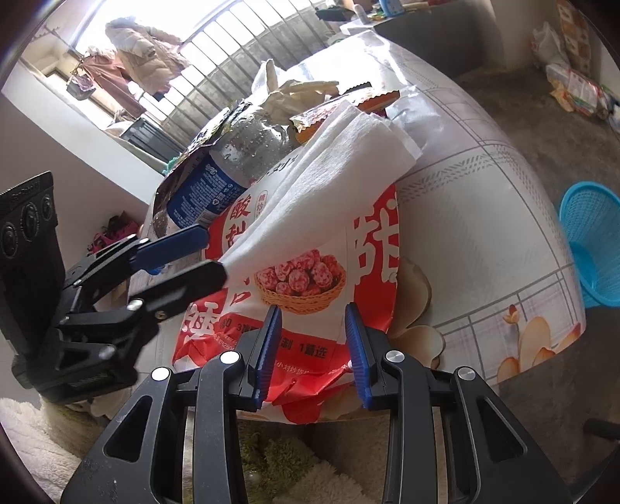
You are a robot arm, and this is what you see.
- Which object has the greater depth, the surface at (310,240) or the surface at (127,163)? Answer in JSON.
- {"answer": "surface at (127,163)"}
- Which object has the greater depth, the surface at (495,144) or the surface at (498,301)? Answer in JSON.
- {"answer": "surface at (495,144)"}
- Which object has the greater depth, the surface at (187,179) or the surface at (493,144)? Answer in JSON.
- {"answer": "surface at (187,179)"}
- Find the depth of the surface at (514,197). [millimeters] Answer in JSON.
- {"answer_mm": 104}
